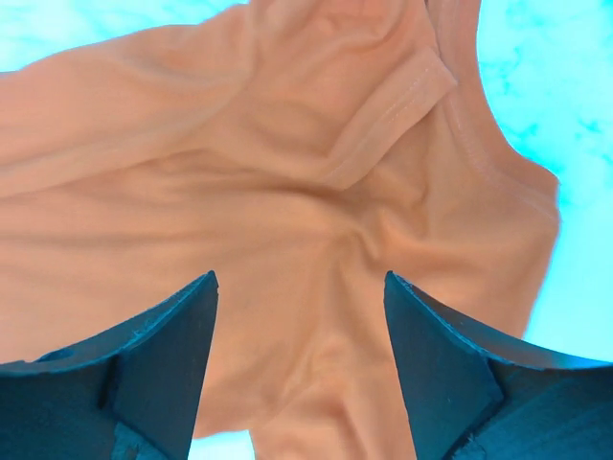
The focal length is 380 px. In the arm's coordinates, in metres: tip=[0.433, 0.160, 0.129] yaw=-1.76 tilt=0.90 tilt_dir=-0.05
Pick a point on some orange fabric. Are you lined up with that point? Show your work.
Orange fabric: pixel (301, 149)
Where the gripper would land if lowered straight down: (329, 264)
Offset right in the picture ~ -0.019 m
Offset up in the picture ~ 0.081 m
Picture right, in the arm's axes = (cos(yaw), sin(yaw)) = (cos(-1.76), sin(-1.76)) = (-0.188, -0.982)
Picture up, in the arm's axes = (-sin(yaw), cos(yaw)) = (0.982, -0.188)
Move = offset right * picture right + offset up * picture up = -0.019 * (-0.188, -0.982) + 0.081 * (0.982, -0.188) = (0.083, 0.003) m
New position = tip + move = (0.433, 0.160) + (0.083, 0.003) = (0.516, 0.163) m
Distance to move = sqrt(0.083**2 + 0.003**2) = 0.083 m
Lined up (within 0.02 m)? 0.083 >= 0.02, so no
